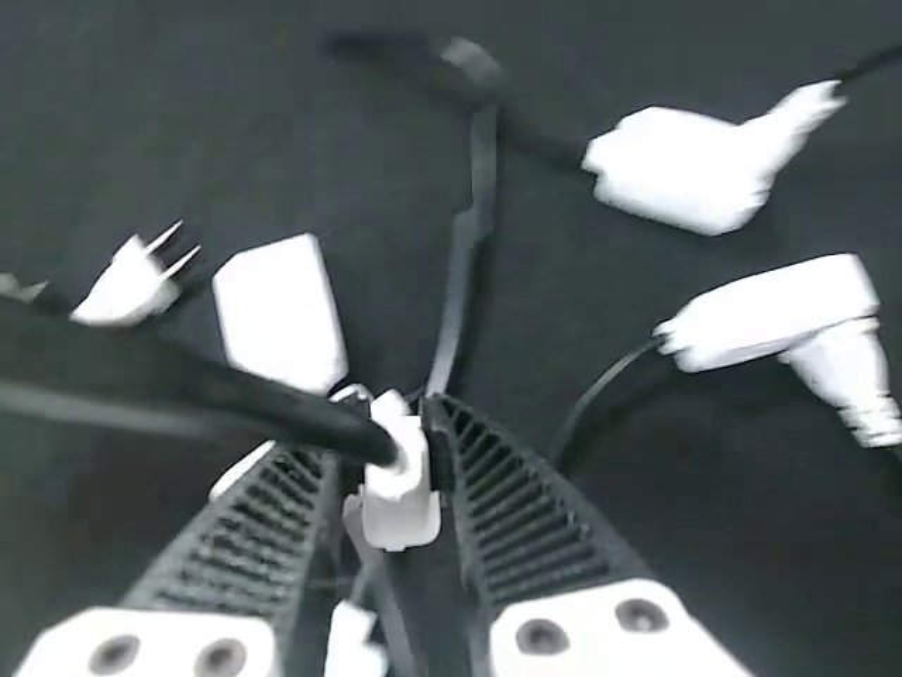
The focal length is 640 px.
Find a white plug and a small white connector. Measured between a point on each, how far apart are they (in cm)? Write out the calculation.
White plug: pixel (696, 172), depth ≈ 21.5 cm
Small white connector: pixel (136, 288), depth ≈ 22.4 cm
Gap across the image ≈ 19.6 cm
Depth gap = 22.4 − 21.5 = 0.9 cm
Straight-line distance = √(gap across the image² + depth gap²) = √(19.6² + 0.9²) = 19.6 cm
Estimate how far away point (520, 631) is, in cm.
7.5
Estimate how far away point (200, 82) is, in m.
0.270
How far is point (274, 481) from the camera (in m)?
0.103
